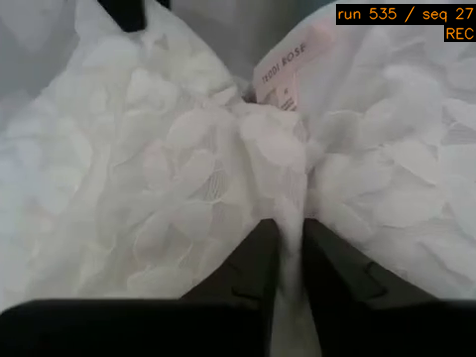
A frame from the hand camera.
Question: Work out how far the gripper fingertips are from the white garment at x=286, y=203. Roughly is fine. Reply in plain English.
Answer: Measured at the fingertips, my distance to the white garment at x=286, y=203 is 10 millimetres.

